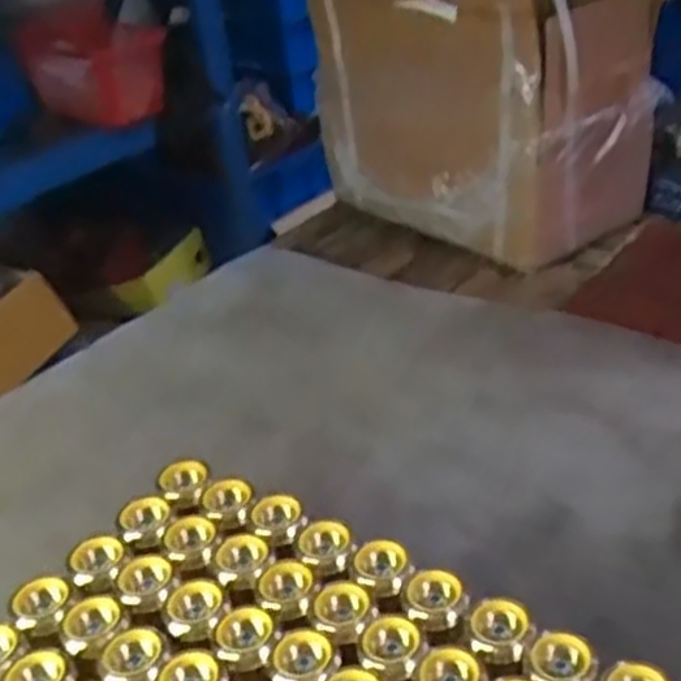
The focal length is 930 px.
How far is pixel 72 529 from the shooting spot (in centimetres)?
55.5

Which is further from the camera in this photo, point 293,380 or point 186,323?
point 186,323

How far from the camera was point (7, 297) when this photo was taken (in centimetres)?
132.0

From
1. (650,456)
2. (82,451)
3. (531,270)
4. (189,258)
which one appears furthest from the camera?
(189,258)

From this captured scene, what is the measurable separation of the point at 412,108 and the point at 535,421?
349mm

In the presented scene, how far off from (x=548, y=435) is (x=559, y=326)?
0.136m

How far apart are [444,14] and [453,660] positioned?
55.0 centimetres

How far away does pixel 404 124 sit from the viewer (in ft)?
2.820

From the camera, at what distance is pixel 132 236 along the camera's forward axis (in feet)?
5.577

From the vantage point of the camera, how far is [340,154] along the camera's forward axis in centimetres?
95.1

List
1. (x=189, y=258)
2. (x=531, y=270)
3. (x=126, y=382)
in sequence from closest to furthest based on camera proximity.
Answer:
(x=126, y=382) < (x=531, y=270) < (x=189, y=258)

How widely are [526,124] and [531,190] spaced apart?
2.46 inches

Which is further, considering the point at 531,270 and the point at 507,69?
the point at 531,270

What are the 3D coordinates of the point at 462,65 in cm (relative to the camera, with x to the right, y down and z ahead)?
(10.2, -22.8, 77.5)

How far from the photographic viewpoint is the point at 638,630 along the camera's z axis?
17.85 inches

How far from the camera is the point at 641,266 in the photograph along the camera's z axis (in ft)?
2.526

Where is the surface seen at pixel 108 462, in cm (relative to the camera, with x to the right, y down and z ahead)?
(-14.9, 8.0, 61.1)

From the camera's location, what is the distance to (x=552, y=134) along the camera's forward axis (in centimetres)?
76.2

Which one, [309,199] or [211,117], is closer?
[211,117]

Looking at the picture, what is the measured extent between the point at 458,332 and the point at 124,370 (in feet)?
0.869

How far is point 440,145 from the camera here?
32.76 inches

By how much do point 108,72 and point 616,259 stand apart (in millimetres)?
836

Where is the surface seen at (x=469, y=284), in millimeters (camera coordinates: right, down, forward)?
(116, -50, 830)
